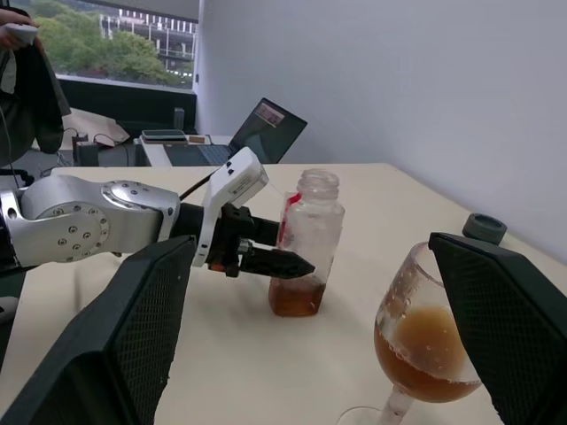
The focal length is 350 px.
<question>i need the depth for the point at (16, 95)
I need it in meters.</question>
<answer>Around 0.897 m</answer>
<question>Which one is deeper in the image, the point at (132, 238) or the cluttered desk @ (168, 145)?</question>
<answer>The cluttered desk @ (168, 145)</answer>
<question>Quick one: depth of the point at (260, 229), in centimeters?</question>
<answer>Around 35.9 cm</answer>
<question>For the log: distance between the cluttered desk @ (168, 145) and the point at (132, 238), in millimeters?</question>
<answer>Around 712 mm</answer>
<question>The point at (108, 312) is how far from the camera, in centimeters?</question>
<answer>Around 6.2 cm</answer>
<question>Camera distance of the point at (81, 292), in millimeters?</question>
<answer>Around 333 mm</answer>
